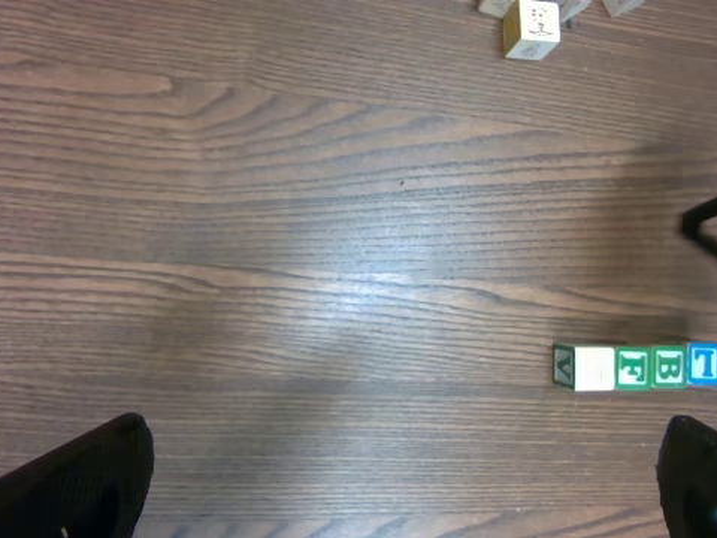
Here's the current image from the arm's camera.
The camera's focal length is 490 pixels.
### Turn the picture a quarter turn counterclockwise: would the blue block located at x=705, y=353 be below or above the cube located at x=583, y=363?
above

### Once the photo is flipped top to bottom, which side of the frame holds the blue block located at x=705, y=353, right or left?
right

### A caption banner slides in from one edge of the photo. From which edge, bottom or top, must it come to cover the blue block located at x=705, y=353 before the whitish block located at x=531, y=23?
bottom

